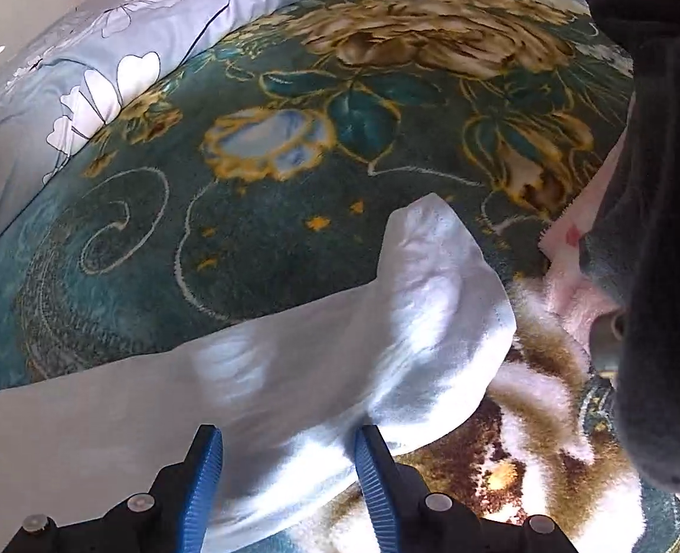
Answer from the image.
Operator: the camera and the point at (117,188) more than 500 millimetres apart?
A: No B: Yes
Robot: A
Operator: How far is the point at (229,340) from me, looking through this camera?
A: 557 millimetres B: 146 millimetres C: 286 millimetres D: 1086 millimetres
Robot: B
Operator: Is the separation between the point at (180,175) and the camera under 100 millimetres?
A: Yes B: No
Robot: B
